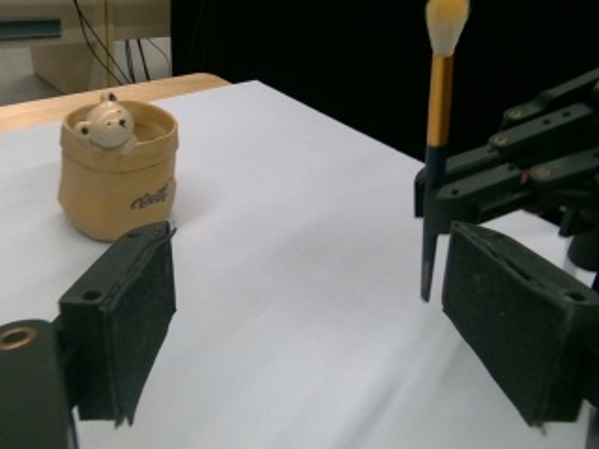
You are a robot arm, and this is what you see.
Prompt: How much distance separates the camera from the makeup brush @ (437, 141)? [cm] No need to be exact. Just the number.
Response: 18

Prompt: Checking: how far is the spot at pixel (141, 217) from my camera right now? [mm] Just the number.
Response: 285

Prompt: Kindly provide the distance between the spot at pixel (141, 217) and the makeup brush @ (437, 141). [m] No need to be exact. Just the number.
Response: 0.21

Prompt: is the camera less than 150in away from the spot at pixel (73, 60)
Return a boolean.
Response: True

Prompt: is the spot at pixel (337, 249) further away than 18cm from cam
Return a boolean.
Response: True

